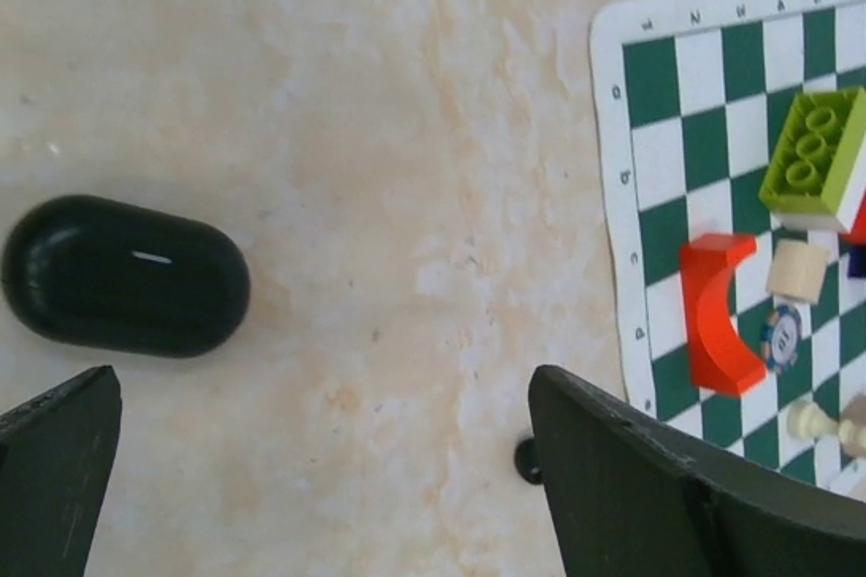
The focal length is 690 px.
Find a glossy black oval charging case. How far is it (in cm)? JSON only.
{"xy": [126, 278], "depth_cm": 17.8}
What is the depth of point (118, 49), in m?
0.19
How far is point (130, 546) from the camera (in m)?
0.21
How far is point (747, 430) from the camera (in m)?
0.39
